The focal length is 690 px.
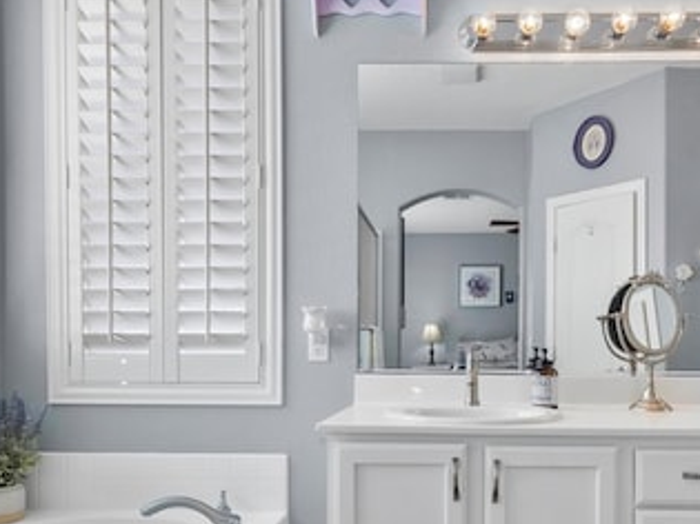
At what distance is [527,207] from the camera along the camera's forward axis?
2.29 meters

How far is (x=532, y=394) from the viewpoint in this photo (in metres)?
2.19

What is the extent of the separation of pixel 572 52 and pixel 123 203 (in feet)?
5.26

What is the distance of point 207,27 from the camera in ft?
8.32

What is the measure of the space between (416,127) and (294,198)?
48 centimetres

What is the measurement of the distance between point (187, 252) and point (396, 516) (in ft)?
3.99

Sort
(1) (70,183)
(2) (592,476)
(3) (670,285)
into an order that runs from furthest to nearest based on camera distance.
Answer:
(1) (70,183) → (3) (670,285) → (2) (592,476)

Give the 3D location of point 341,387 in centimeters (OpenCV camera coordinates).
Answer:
(-2, 44, 240)

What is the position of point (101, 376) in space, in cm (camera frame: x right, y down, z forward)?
(-84, 41, 251)

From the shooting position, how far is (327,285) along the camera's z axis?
8.01 ft

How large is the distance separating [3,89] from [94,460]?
1312mm

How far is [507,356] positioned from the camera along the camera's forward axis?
2264 millimetres

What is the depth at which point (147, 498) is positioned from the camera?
2437 millimetres

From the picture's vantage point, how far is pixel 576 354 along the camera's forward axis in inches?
86.8

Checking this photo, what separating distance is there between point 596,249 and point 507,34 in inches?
30.9

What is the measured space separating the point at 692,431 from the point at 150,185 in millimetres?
1896

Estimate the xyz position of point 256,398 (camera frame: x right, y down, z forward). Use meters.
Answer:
(-0.31, 0.48, 2.43)

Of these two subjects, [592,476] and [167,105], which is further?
[167,105]

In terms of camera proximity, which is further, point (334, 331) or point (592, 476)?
point (334, 331)

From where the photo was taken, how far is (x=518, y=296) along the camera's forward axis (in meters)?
2.26

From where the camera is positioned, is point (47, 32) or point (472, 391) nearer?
point (472, 391)

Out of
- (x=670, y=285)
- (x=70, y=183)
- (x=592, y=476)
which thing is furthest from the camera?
(x=70, y=183)

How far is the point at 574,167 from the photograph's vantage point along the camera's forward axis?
228 cm
